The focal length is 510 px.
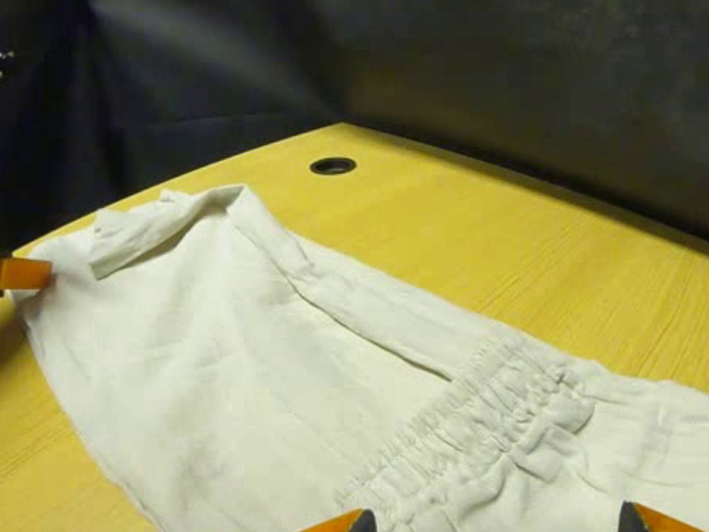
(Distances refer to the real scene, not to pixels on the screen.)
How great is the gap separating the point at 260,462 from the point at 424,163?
49.0 centimetres

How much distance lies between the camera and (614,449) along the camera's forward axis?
194mm

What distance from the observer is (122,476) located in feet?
0.782

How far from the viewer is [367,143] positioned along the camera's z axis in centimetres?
71.6

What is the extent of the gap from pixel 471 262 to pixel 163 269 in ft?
0.876

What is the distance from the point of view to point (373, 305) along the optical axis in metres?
0.330

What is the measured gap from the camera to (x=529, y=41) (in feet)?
1.342

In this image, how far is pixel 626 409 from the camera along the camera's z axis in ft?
0.686

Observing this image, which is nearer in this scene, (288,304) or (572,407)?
(572,407)

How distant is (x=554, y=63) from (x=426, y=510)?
1.410 feet

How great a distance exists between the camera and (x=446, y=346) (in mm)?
286

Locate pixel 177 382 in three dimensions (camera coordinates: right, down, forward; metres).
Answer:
(-0.115, 0.078, 0.295)

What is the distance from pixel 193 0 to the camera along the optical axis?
2.346ft

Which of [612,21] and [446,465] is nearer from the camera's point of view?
[446,465]

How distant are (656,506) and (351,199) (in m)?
0.454

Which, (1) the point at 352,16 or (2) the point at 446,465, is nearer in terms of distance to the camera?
(2) the point at 446,465

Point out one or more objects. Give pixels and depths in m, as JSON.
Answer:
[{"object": "table", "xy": [684, 285], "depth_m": 0.351}, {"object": "trousers", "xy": [229, 363], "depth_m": 0.304}, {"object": "elastic waistband", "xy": [495, 402], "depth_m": 0.205}]

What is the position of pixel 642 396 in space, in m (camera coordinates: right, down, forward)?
(0.144, 0.075, 0.214)
